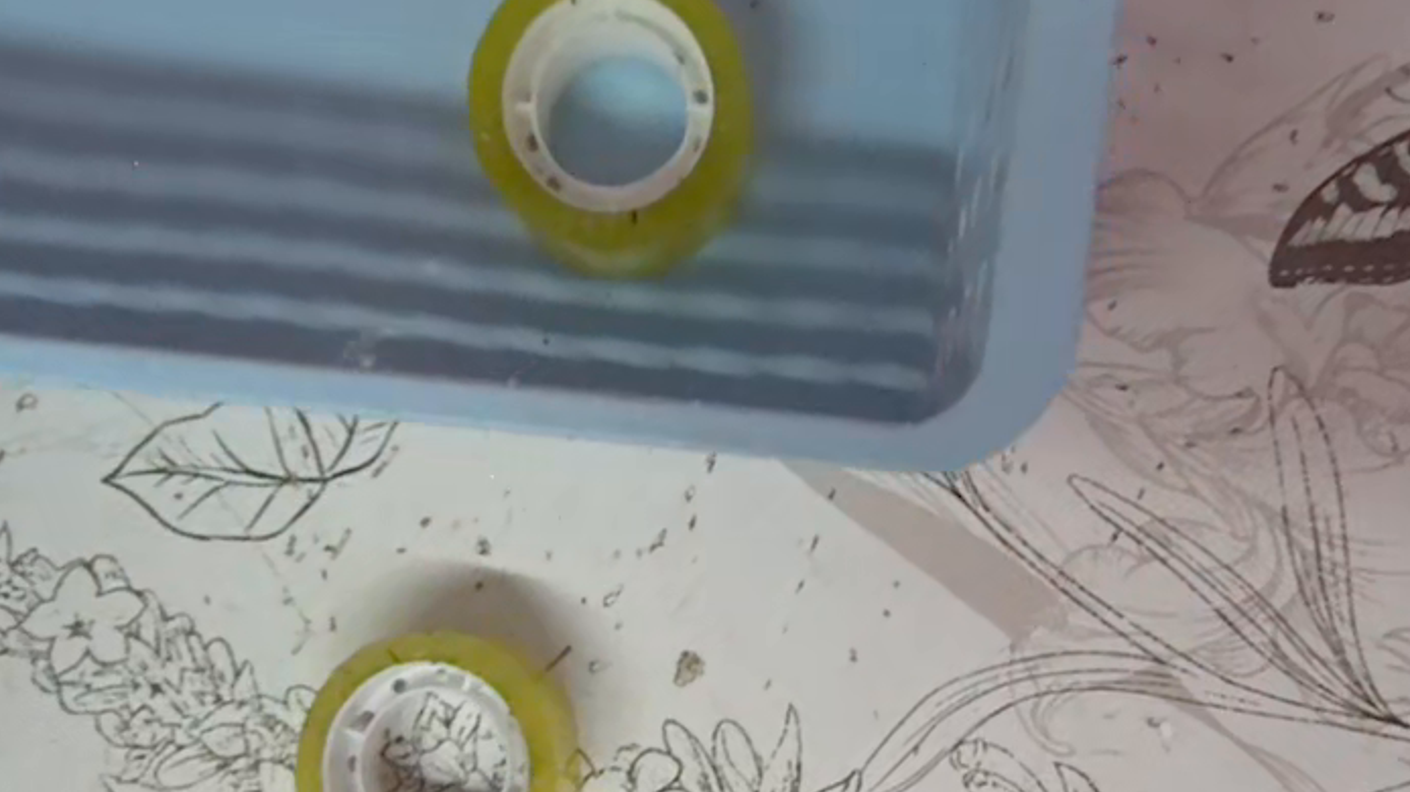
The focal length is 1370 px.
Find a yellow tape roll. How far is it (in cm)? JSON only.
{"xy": [439, 750], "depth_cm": 25.3}
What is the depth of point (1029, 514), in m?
0.252
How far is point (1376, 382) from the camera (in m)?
0.250
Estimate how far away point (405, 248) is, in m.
0.253
